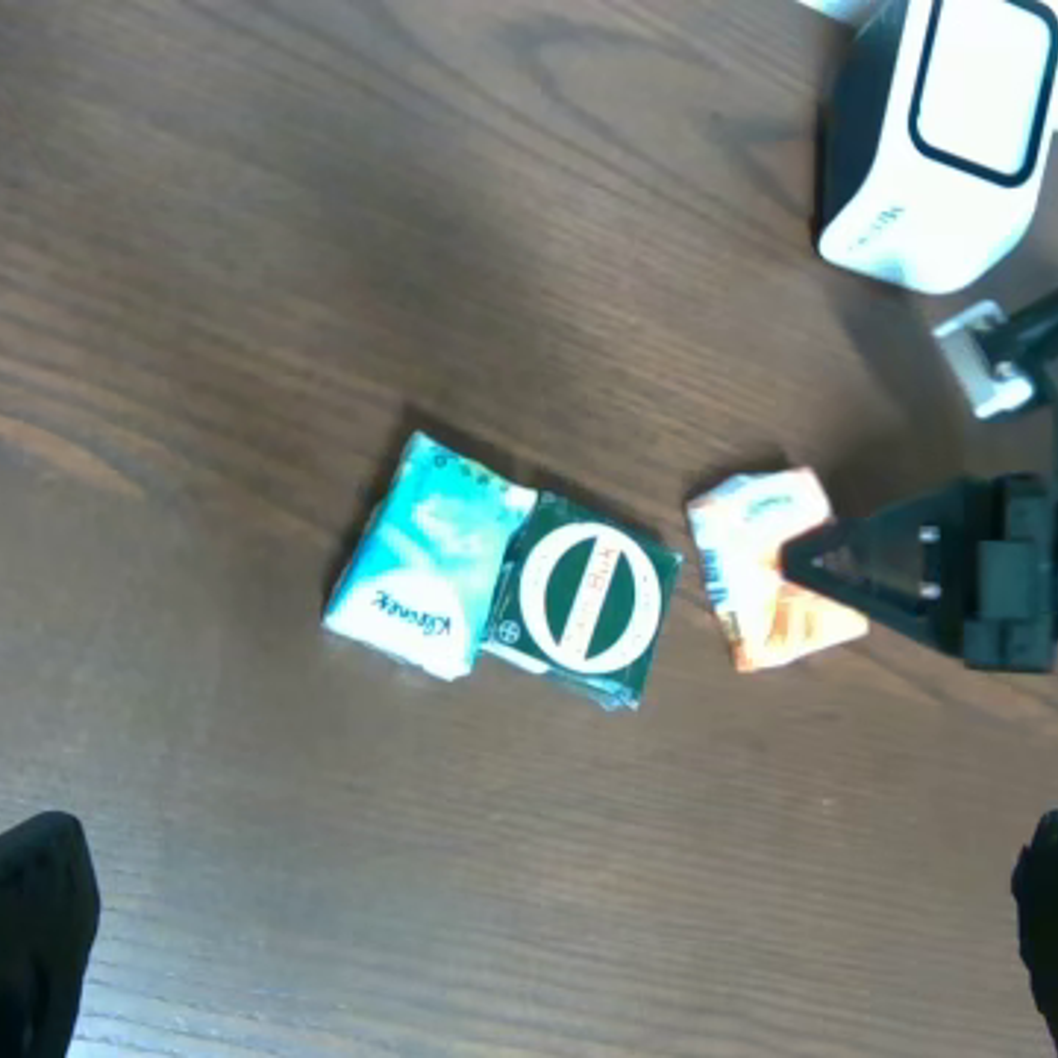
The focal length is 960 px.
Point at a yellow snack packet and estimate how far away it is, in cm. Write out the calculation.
Pixel: (759, 509)
Edge pixels: (745, 477), (802, 653)
Span in pixels = sqrt((802 - 745)**2 + (653 - 477)**2) = 185 px
Actual span ~ 7.7 cm
Distance from the camera = focal length * actual span / span in pixels = 960 * 7.7 / 185 = 40.0 cm
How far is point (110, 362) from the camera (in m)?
0.340
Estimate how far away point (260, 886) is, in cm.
31.9
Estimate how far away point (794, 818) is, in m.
0.393
